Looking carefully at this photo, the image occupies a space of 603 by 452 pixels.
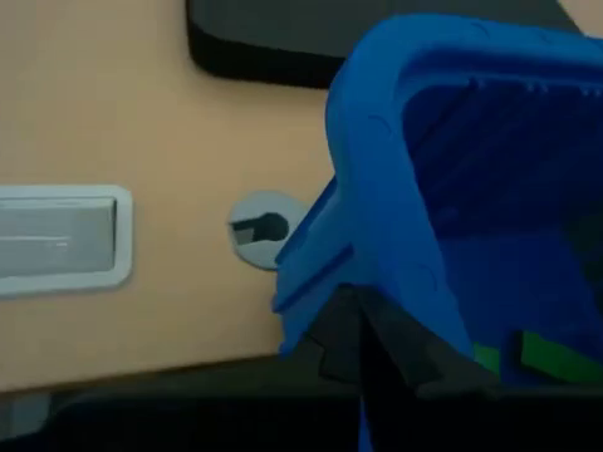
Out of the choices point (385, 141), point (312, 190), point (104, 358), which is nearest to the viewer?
point (385, 141)

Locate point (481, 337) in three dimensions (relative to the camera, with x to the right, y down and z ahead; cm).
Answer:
(13.3, 8.2, 29.3)

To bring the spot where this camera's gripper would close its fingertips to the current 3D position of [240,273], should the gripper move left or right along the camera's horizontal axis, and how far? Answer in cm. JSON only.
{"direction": "left", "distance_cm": 6.1}

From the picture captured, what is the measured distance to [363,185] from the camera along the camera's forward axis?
0.372ft

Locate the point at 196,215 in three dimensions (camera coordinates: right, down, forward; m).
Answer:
(-0.082, -0.008, 0.323)

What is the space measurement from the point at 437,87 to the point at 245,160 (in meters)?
0.236

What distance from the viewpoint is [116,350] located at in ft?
0.857

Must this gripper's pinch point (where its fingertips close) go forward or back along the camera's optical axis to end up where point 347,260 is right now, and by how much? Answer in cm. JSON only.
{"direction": "forward", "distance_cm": 4.6}

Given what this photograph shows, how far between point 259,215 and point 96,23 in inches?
10.03

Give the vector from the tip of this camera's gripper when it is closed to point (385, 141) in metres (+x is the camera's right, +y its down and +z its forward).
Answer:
(0.010, -0.045, 0.013)

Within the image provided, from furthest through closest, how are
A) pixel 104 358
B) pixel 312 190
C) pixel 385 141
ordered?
pixel 312 190 → pixel 104 358 → pixel 385 141

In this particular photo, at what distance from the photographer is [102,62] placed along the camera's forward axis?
376 millimetres

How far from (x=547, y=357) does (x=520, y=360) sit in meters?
0.024

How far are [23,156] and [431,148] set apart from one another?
0.962ft

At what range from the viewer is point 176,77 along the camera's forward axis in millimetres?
391

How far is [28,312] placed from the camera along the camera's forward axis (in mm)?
259

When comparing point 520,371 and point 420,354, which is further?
point 520,371

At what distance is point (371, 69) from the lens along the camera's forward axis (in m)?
0.131

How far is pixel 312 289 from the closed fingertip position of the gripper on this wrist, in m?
0.084

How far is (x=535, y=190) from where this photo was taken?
0.856 ft

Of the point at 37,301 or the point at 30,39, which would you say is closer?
the point at 37,301

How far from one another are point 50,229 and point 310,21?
309 mm

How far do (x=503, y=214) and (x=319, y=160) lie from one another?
0.554ft

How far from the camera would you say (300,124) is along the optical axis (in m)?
0.400

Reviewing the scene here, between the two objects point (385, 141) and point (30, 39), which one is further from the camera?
point (30, 39)

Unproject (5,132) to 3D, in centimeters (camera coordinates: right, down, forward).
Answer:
(-22.3, -7.0, 31.5)

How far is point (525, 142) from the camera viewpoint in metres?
0.201
